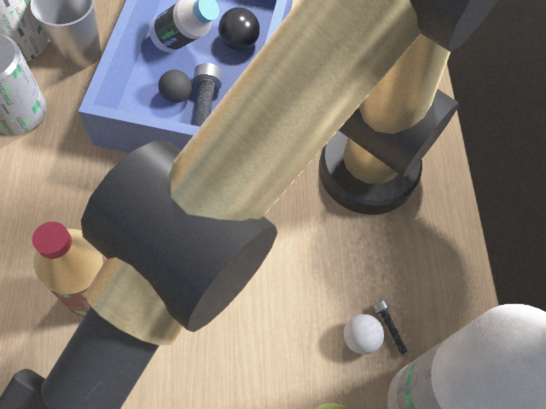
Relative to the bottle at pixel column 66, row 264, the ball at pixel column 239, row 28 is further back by 24.5 centimeters.
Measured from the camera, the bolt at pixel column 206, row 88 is 74.1 centimeters away.
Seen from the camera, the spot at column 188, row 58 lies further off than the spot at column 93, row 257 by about 25.8 centimeters.
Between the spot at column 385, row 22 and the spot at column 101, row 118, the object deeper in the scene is the spot at column 101, row 118.
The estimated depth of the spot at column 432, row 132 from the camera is 56.3 centimeters.
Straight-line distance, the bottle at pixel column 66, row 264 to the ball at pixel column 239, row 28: 40.1 centimeters.
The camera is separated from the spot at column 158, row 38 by 76.3 centimeters.
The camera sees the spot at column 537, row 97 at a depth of 93.8 centimeters.
